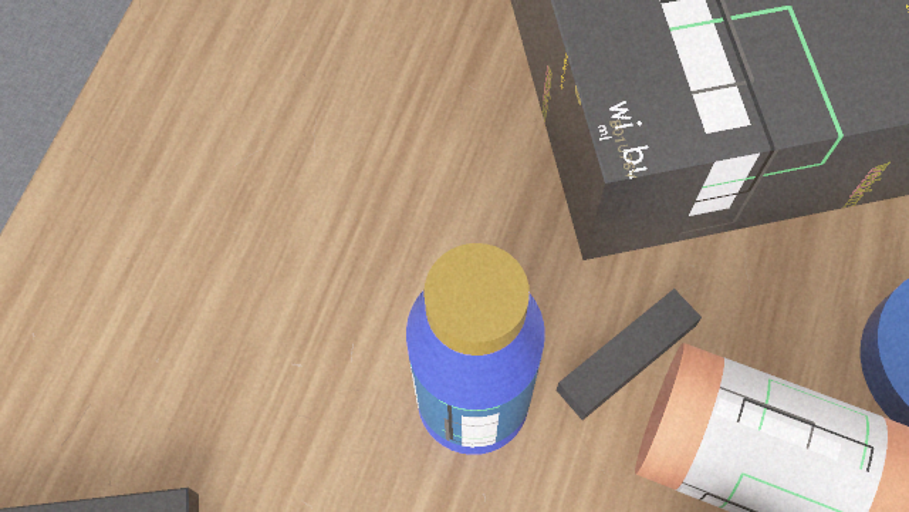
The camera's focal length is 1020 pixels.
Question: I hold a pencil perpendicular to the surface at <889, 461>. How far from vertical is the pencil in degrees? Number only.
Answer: 9

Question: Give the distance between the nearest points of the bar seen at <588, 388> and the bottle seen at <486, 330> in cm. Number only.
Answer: 1.1

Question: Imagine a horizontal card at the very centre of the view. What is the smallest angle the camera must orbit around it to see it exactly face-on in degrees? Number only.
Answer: 22

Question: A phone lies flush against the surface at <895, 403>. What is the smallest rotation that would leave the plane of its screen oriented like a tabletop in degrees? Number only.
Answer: 89

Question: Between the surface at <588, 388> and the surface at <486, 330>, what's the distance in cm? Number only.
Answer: 11.9

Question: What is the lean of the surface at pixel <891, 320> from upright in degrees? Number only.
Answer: 90

